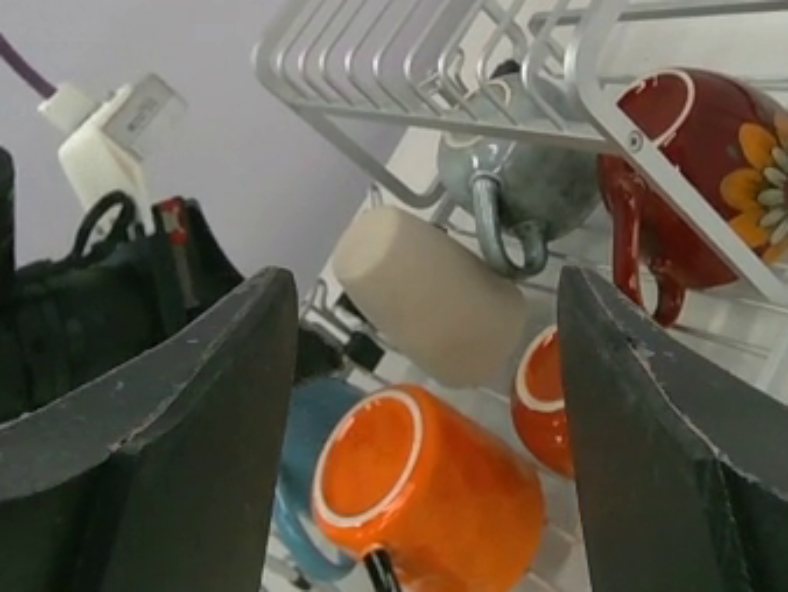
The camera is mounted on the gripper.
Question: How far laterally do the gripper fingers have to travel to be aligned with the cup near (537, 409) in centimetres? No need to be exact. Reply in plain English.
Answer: 5 cm right to line up with the cup near (537, 409).

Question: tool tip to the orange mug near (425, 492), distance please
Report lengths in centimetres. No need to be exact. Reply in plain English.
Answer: About 29 cm.

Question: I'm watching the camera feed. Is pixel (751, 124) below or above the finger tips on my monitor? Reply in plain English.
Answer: In the frame, pixel (751, 124) is above the finger tips.

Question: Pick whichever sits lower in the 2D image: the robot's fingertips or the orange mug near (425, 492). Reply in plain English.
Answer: In the 2D image, the orange mug near (425, 492) appears lower than the robot's fingertips.

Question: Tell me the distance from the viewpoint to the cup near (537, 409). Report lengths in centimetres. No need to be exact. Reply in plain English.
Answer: 42 cm from the camera.

